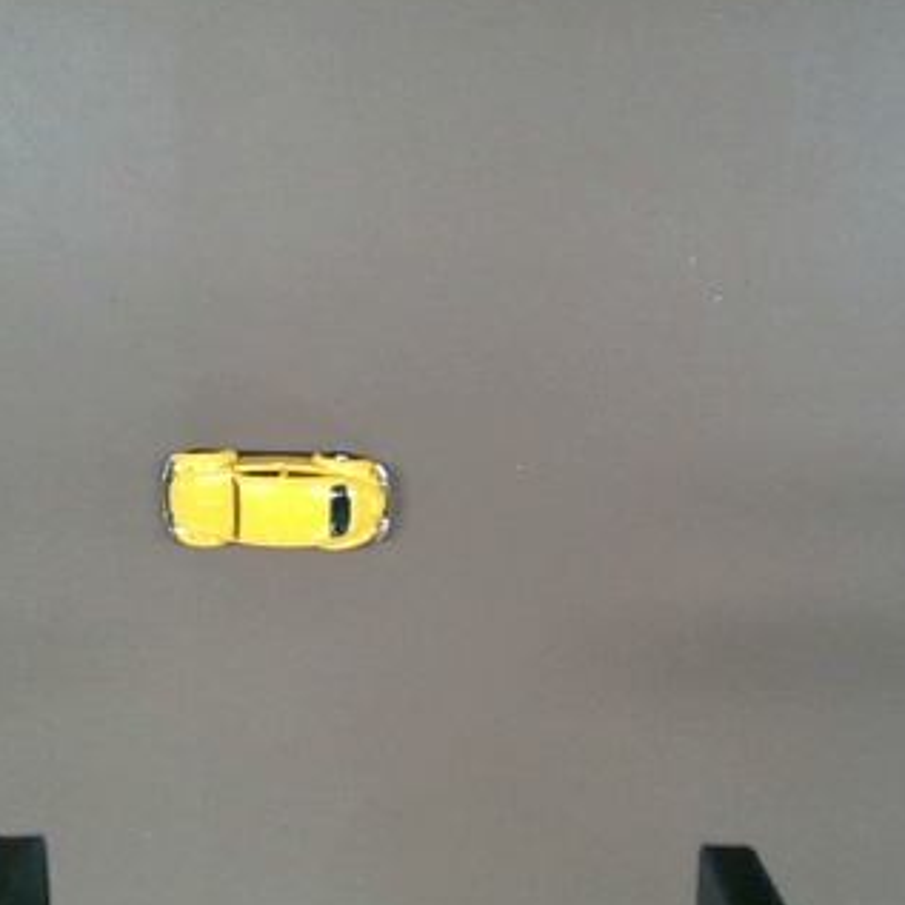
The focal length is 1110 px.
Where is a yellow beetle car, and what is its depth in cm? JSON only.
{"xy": [224, 492], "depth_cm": 52.8}
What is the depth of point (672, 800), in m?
0.587
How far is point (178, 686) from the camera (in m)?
0.576
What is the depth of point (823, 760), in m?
0.581
